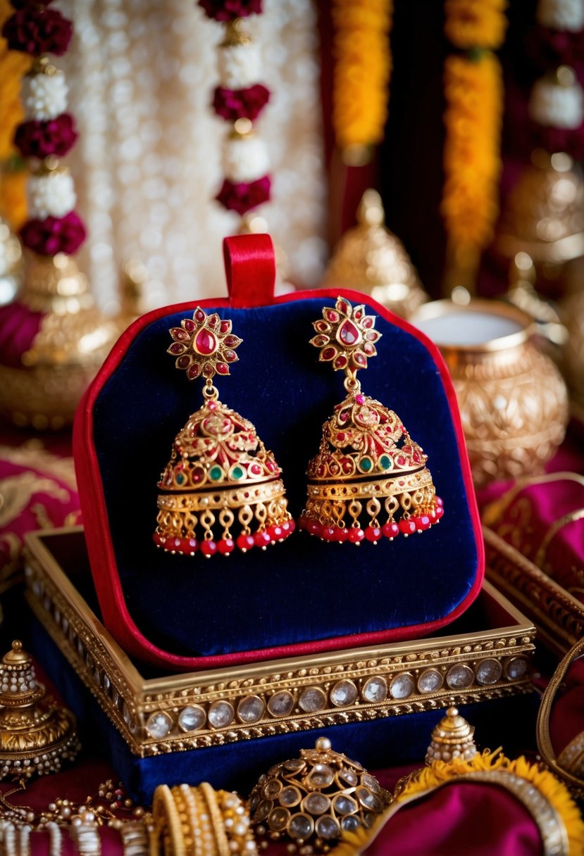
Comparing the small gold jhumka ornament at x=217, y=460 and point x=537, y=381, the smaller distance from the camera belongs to the small gold jhumka ornament at x=217, y=460.
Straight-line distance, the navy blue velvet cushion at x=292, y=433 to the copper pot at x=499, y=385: 0.140 metres.
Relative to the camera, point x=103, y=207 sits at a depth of 0.814 metres.
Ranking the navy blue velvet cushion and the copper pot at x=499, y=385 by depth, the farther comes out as the copper pot.
